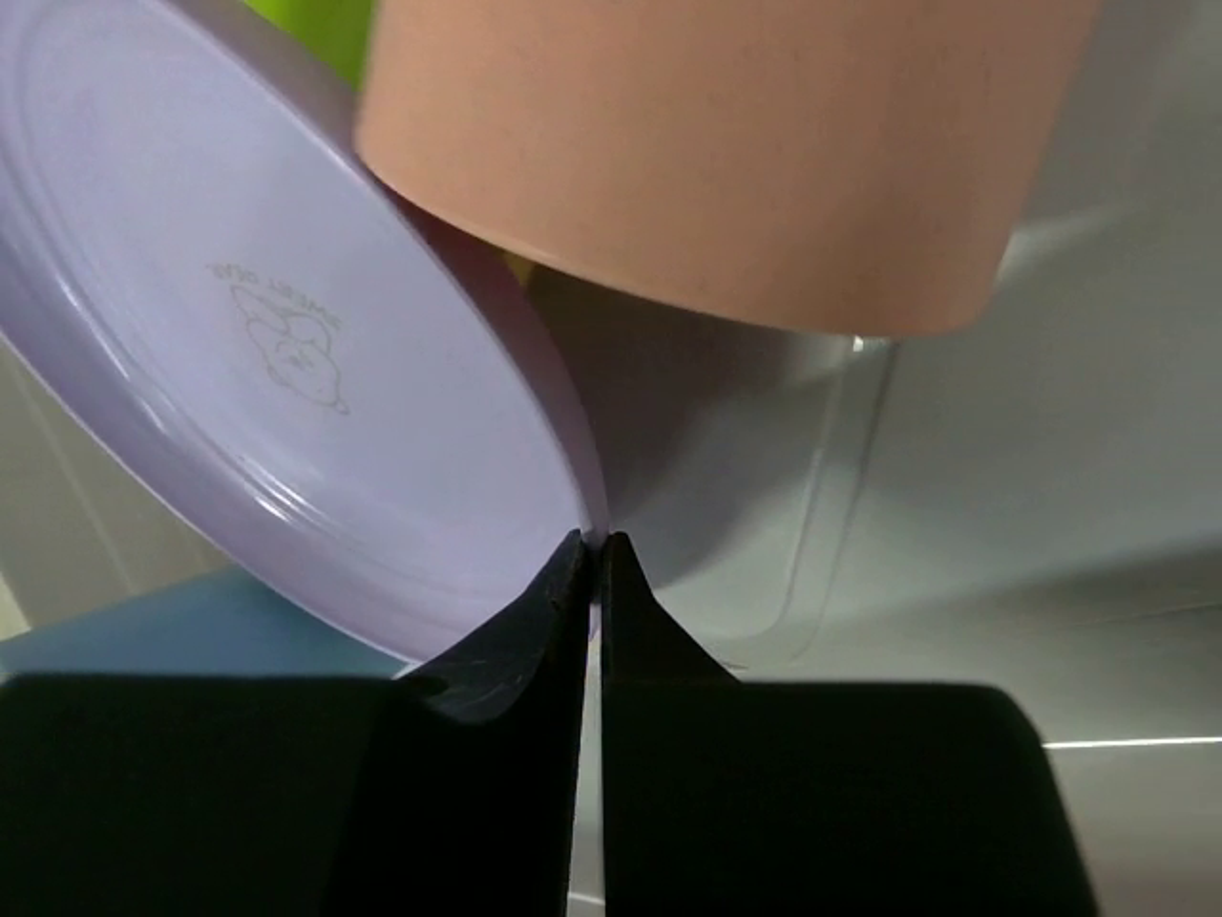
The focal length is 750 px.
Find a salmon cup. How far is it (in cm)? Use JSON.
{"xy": [728, 155], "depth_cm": 6.9}
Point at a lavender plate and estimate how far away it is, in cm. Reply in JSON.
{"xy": [247, 344], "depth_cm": 19.2}
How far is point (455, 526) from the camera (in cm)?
19.6
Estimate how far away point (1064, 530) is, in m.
0.129
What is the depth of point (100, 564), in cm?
34.8
